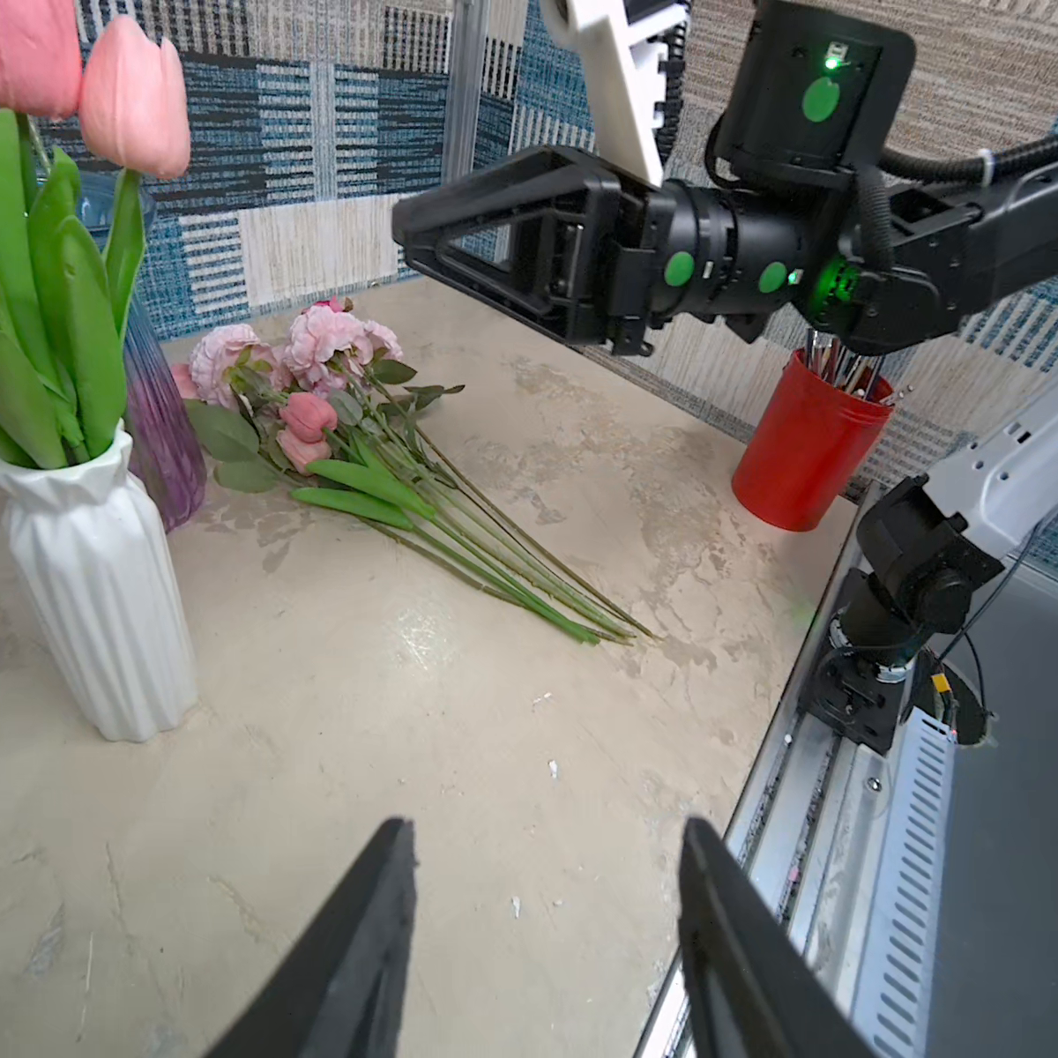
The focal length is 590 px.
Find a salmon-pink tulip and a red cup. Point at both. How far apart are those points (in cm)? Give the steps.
Salmon-pink tulip: at (135, 130), depth ~ 20.4 cm
Red cup: at (817, 431), depth ~ 58.3 cm
Offset across the image ~ 40.8 cm
Depth offset = 58.3 - 20.4 = 37.9 cm
Distance = sqrt(offset across the image**2 + depth offset**2) = sqrt(40.8**2 + 37.9**2) = 55.7 cm
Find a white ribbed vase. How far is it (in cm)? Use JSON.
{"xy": [82, 523], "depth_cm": 25.6}
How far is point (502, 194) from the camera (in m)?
0.246
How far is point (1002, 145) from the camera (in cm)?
56.6
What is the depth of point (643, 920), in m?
0.336
